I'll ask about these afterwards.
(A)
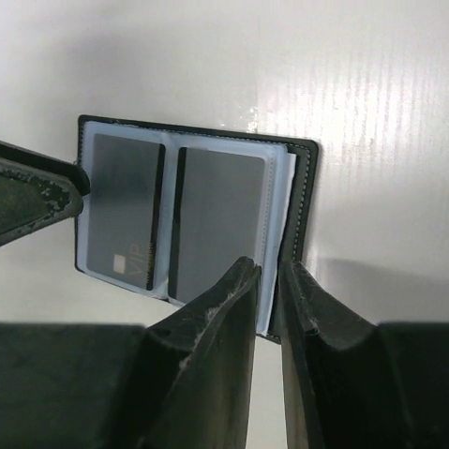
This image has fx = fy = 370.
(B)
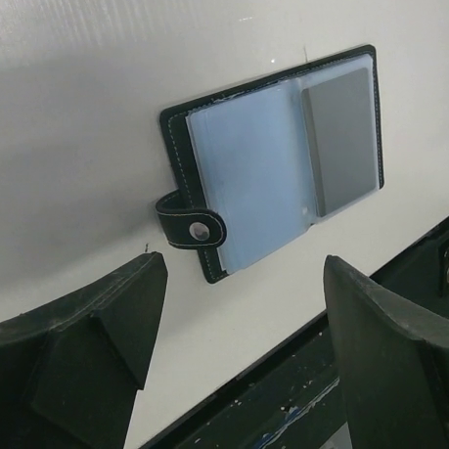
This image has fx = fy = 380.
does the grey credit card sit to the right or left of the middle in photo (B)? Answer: Right
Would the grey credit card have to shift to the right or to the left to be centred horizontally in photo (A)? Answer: Right
